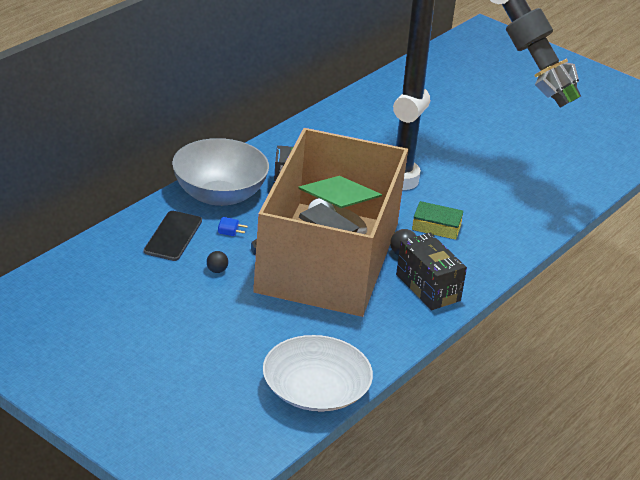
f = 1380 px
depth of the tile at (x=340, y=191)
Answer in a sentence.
The tile at (x=340, y=191) sits about 251 centimeters away.
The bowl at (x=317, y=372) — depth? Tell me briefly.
Looks like 227 centimeters.
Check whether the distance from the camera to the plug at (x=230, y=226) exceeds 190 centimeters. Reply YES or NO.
YES
